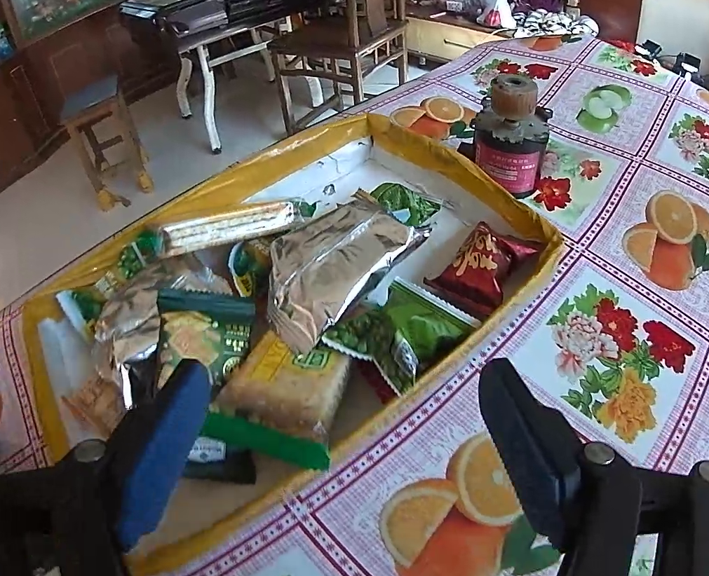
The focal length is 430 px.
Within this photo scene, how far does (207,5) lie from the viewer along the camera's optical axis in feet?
3.941

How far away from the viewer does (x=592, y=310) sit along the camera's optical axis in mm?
241

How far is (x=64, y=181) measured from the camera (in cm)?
185.4

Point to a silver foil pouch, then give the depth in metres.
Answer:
(333, 270), 0.217 metres

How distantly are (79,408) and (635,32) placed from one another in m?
2.464

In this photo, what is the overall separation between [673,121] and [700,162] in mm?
58

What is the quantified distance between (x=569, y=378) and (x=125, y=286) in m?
0.257

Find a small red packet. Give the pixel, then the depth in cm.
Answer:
(479, 260), 23.5 cm

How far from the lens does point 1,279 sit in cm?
141.9

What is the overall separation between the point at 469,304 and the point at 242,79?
8.428 feet

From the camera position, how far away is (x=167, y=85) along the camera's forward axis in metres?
2.475

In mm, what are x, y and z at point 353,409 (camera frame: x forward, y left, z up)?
(205, 0, -59)

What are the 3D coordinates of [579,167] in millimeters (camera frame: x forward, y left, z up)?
(317, -190, 97)

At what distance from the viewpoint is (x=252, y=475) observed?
0.628ft

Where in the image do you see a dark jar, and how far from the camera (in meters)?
[511,136], 0.275 meters

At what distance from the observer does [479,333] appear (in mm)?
195

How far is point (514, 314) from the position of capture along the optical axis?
246mm

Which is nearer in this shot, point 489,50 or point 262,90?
point 489,50

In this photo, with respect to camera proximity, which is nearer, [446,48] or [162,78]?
[446,48]

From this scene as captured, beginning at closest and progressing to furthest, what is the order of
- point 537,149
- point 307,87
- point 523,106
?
1. point 523,106
2. point 537,149
3. point 307,87
